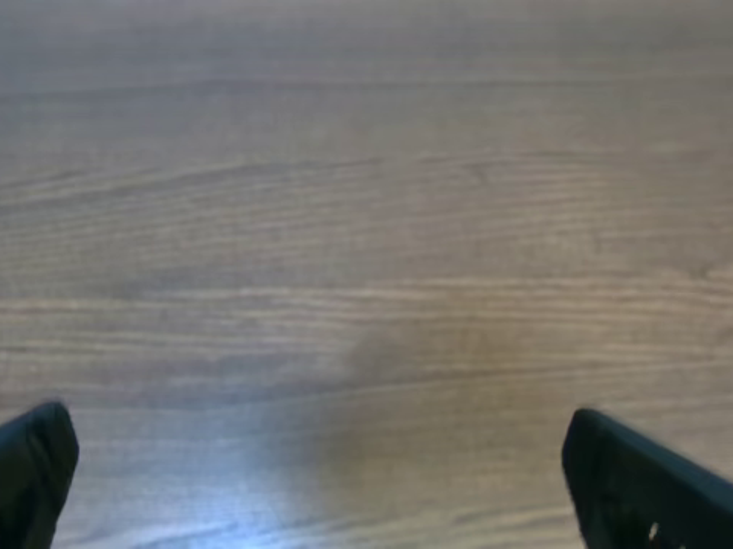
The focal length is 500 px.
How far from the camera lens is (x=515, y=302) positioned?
1.329 feet

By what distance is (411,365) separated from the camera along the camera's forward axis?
0.373 meters

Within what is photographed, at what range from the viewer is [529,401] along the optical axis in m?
0.369

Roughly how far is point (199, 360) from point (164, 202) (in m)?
0.149

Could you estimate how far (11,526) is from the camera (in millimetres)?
79

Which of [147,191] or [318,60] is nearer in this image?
[147,191]

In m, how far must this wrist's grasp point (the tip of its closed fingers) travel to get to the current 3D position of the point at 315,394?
0.263

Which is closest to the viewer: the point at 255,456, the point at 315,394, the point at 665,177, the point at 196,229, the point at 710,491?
the point at 710,491

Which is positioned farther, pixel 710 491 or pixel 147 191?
pixel 147 191

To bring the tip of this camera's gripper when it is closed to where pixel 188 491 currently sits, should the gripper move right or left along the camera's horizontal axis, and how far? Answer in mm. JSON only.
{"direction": "left", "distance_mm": 107}

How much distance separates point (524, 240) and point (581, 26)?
0.948 feet

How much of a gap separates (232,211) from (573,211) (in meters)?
0.293

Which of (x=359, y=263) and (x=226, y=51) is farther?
(x=226, y=51)

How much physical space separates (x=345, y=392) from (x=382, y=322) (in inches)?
2.43

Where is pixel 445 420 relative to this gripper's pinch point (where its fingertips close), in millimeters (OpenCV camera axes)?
(64, 71, 258)

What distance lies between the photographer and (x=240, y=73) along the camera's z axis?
1.613ft

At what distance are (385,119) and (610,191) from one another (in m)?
0.210

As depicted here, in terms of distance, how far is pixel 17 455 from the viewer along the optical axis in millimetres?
75

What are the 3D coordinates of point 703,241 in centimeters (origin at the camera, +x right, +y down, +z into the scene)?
(28.1, -2.7, 44.7)

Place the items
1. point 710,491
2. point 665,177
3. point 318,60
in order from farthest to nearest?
point 318,60
point 665,177
point 710,491

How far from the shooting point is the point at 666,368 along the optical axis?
1.284ft

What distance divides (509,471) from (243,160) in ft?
1.081

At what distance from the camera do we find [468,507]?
33.2 centimetres

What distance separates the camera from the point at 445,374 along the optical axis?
37.2 cm

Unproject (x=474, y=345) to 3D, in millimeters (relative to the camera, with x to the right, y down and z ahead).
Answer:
(80, 53, 385)

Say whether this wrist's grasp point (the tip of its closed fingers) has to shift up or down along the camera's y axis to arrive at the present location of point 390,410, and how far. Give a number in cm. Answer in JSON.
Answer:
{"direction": "down", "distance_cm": 6.5}

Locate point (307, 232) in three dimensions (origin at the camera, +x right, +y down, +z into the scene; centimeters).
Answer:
(-5.0, -3.5, 41.7)
